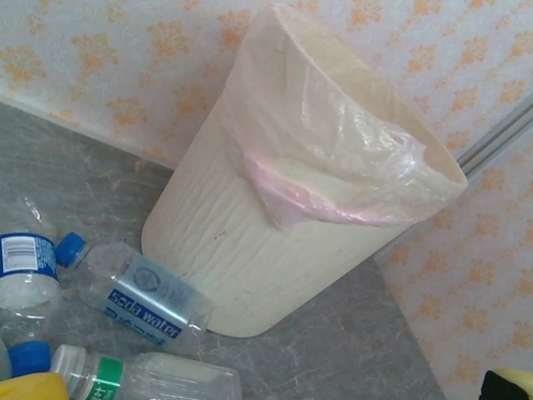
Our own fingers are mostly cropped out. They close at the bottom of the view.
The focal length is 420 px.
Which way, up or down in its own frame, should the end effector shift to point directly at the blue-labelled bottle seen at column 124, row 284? Down.
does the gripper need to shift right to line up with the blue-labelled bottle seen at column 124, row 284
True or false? False.
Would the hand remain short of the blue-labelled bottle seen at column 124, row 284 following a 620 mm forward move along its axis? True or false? False.
